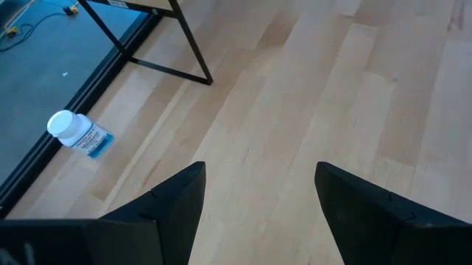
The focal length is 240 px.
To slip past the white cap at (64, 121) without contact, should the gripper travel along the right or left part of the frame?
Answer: right
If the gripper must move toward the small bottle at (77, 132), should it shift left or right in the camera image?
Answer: left
